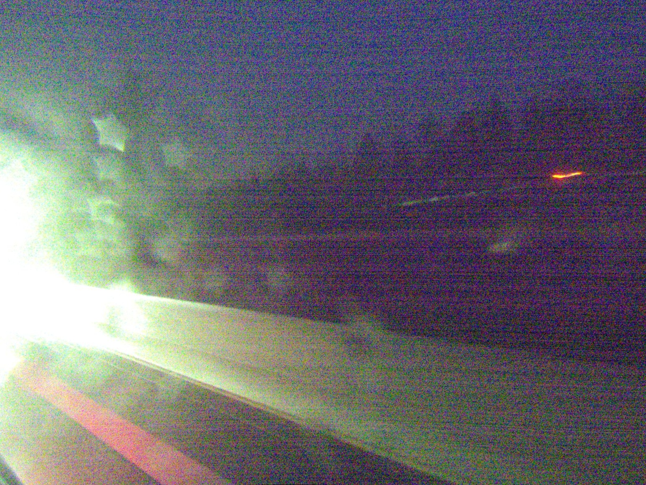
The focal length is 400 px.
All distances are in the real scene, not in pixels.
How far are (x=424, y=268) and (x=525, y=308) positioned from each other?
116 centimetres

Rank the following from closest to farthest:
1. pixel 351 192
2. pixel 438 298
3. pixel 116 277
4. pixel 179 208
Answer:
pixel 438 298
pixel 116 277
pixel 351 192
pixel 179 208

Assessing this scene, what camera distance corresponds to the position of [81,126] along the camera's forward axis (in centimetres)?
141

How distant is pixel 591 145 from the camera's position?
33313mm

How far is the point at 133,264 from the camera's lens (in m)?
7.32

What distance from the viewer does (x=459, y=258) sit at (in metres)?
3.94

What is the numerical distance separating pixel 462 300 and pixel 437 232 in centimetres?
140

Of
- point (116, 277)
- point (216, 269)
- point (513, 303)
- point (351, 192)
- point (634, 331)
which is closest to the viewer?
point (634, 331)

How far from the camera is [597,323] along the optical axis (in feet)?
8.66

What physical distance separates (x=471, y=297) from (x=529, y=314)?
1.69ft

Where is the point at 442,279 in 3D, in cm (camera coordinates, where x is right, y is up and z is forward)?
(108, -33, 374)

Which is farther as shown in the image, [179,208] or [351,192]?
[179,208]

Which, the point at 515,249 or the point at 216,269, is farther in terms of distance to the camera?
the point at 216,269

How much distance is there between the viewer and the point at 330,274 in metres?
4.47

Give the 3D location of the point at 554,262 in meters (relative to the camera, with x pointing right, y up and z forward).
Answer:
(1.90, -0.16, 3.46)

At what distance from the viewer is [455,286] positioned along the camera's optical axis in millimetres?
3547

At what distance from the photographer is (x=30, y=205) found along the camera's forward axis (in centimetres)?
422

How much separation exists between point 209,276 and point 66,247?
26.8ft

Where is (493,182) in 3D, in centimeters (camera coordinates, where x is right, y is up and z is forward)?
(2151, 736, 5287)

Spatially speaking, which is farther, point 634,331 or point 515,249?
point 515,249

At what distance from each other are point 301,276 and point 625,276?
9.59 ft

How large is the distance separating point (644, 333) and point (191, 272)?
5156 mm

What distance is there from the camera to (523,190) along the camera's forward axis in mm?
40694
